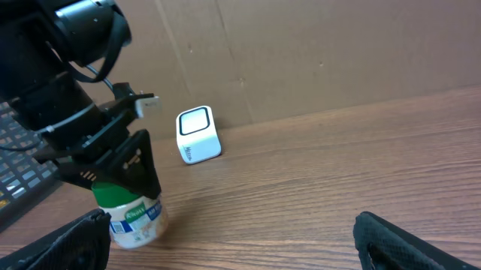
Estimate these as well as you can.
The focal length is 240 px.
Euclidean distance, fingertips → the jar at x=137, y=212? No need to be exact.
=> That's about 8 inches.
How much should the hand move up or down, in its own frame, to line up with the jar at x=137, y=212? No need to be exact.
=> Move 5 inches down.
